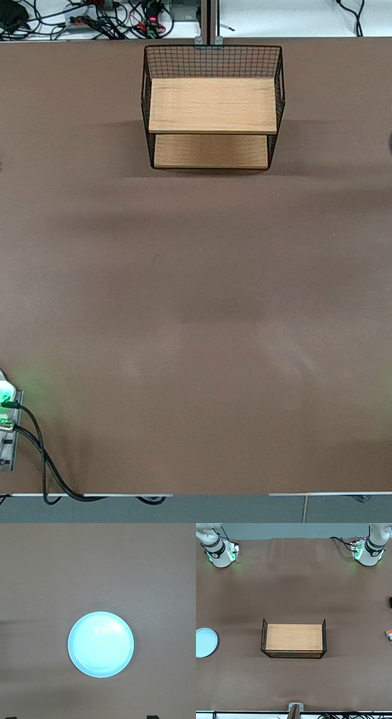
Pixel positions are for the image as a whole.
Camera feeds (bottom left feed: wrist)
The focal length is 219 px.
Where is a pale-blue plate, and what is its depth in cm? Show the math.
Pixel: (100, 644)
Edges: (67, 644), (134, 644)
Apparent span = 134 - 67 = 67 px
True span ≈ 18.7 cm
Distance = focal length * true span / apparent span = 219 * 18.7 / 67 = 61.1 cm
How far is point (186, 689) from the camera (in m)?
0.624
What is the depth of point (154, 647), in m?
0.623
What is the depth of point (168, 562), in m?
0.618
